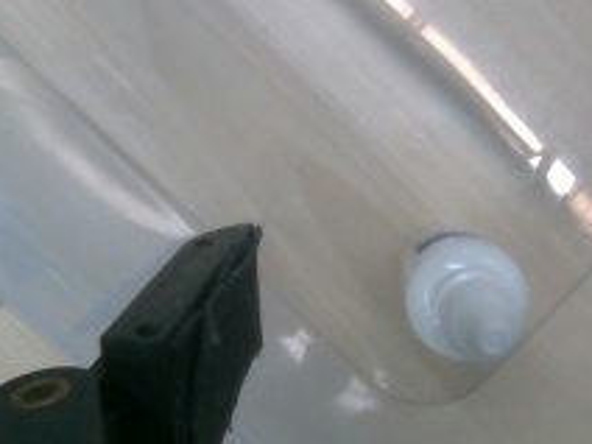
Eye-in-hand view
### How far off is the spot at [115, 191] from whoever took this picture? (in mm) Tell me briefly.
212 mm.

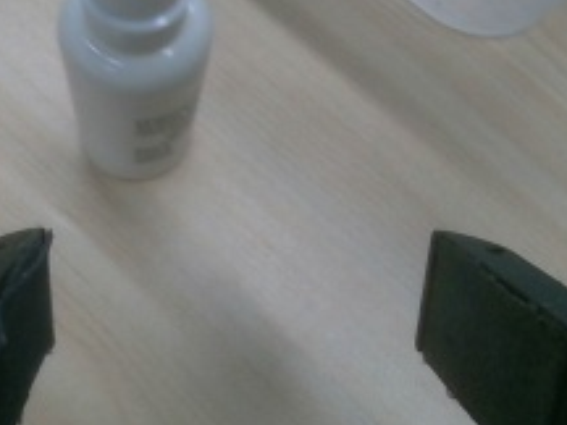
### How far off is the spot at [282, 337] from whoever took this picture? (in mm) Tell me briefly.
150 mm.

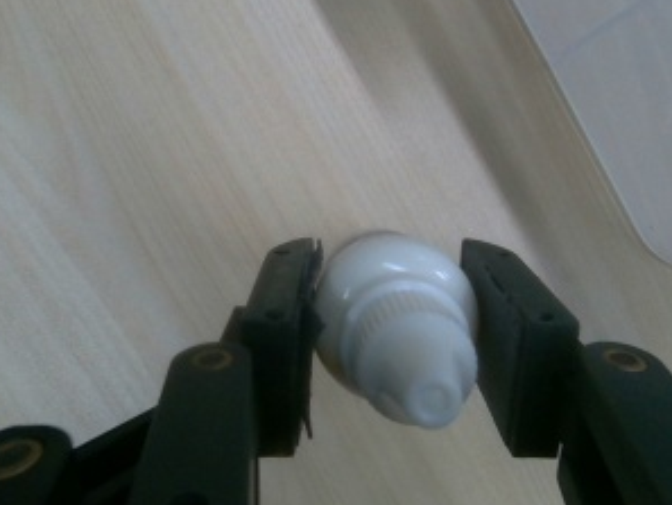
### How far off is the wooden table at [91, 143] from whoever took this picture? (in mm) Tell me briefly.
153 mm.

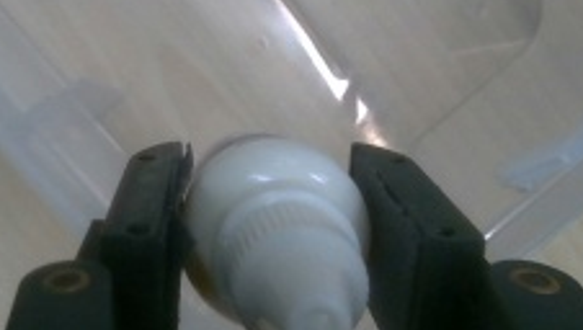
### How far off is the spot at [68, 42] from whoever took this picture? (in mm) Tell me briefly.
213 mm.

